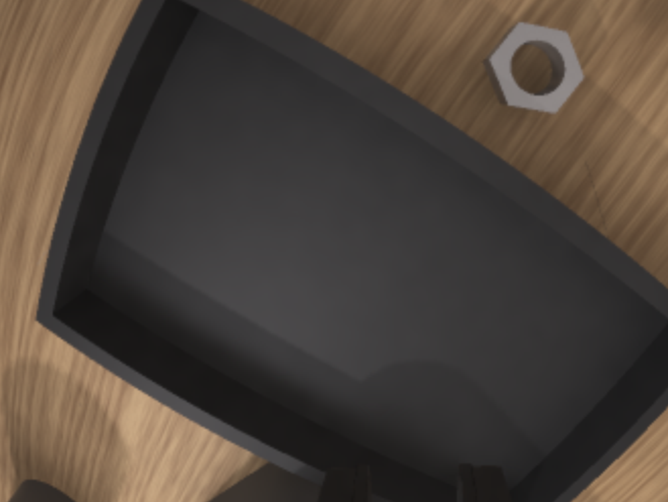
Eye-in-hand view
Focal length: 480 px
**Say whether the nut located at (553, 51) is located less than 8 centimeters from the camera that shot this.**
no

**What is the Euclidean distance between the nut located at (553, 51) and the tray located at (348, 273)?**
9.9 centimeters

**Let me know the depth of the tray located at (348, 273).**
16.5 centimeters

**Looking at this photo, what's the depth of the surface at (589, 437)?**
16.1 centimeters

